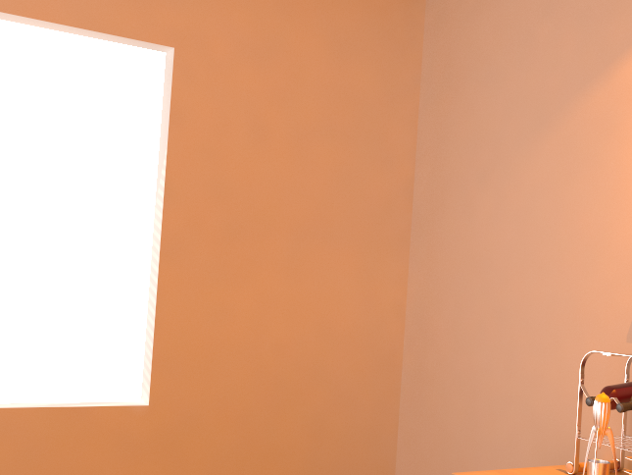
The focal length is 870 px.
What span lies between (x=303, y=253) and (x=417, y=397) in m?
0.80

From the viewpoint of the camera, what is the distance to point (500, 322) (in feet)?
10.8

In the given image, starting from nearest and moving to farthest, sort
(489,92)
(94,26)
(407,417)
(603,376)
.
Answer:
(603,376) < (94,26) < (489,92) < (407,417)

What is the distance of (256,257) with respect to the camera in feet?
11.5

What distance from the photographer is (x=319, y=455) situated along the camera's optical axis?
3642 millimetres

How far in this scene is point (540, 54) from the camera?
3.22m

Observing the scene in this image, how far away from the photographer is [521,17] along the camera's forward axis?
3.33 m

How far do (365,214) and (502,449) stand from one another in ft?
3.80

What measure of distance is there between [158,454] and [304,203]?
45.3 inches

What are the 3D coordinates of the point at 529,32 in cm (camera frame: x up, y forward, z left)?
(78, 328, -81)

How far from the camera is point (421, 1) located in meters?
3.91

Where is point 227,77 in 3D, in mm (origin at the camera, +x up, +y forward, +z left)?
(630, 3467, 345)

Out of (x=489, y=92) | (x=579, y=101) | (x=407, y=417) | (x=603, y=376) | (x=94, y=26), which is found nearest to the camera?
(x=603, y=376)

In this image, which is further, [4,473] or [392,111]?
[392,111]

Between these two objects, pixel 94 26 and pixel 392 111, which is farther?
pixel 392 111

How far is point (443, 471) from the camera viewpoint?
11.5 ft

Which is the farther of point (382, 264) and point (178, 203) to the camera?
point (382, 264)

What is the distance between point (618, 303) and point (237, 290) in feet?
4.83

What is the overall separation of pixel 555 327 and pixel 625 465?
54 cm

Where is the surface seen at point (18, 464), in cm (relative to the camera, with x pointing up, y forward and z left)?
(-79, 308, 104)

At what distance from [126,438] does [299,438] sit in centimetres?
72

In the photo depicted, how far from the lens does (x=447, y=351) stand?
356 centimetres

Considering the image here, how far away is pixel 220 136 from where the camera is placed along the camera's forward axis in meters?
3.45
